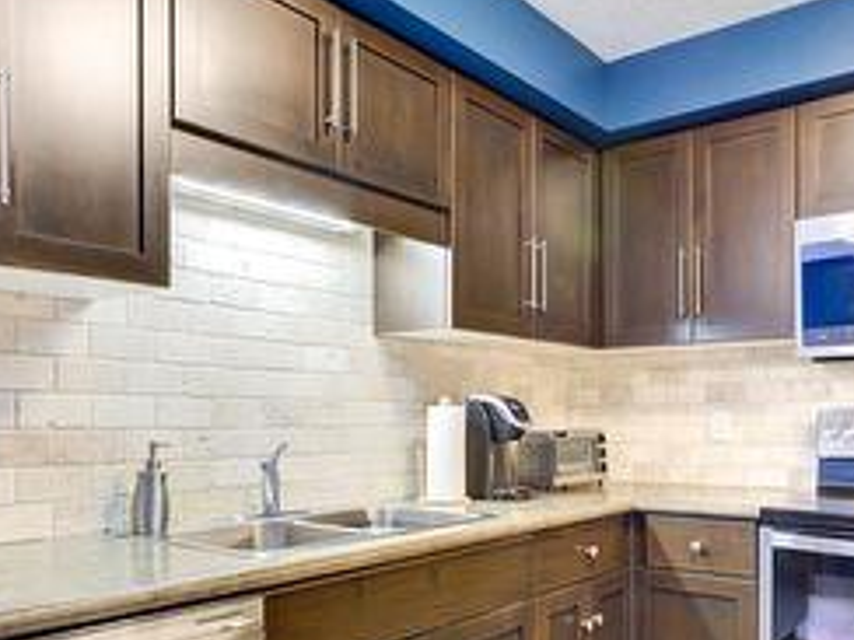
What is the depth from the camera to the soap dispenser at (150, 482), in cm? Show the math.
Opposite edges: (150, 440), (150, 537)
True size across the line of sight: about 21.9 cm
Apparent size = 537 - 440 = 97 px
Focal length: about 790 px
Depth = focal length * true size / apparent size = 790 * 21.9 / 97 = 178.4 cm
